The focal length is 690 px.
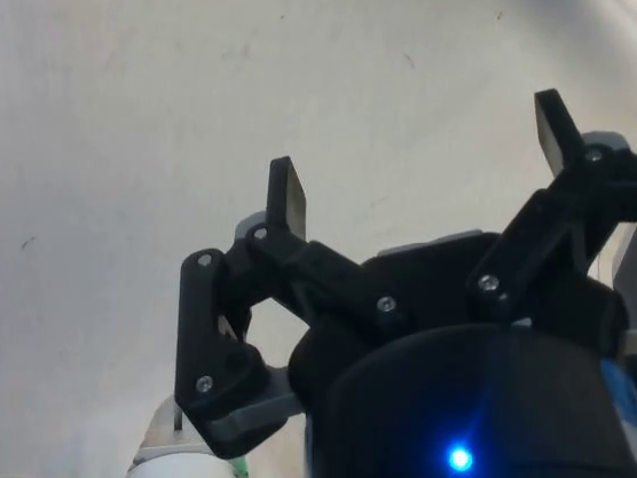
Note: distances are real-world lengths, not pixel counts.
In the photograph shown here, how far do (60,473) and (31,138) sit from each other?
0.393m

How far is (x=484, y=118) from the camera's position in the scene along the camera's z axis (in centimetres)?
59.3

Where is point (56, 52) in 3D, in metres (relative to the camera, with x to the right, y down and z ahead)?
(-0.185, -0.132, 0.496)

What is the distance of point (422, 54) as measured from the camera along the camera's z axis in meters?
0.549

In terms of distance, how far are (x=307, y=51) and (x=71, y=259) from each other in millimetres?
267

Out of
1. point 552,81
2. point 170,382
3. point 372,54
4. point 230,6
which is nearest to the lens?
point 230,6

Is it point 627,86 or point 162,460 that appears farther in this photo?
point 162,460

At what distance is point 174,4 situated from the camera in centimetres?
49.2

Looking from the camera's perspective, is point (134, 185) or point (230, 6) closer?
point (230, 6)

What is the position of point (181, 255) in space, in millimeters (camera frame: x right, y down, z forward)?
(-121, 14, 616)

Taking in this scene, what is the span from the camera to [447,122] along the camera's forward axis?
58.9 centimetres

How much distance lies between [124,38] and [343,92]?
16.9cm

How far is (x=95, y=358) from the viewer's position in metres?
0.667

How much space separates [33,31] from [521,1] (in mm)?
357

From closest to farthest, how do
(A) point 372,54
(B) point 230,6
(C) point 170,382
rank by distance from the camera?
(B) point 230,6, (A) point 372,54, (C) point 170,382

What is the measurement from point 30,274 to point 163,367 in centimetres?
16.1

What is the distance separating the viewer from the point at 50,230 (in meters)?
0.579

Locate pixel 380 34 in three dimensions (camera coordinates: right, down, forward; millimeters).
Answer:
(48, -156, 533)

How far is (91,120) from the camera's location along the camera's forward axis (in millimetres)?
530

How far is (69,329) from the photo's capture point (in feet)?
2.105

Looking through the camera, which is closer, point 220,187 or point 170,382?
point 220,187

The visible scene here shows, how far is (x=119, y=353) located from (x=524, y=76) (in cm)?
44.4

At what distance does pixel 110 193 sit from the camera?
569 millimetres
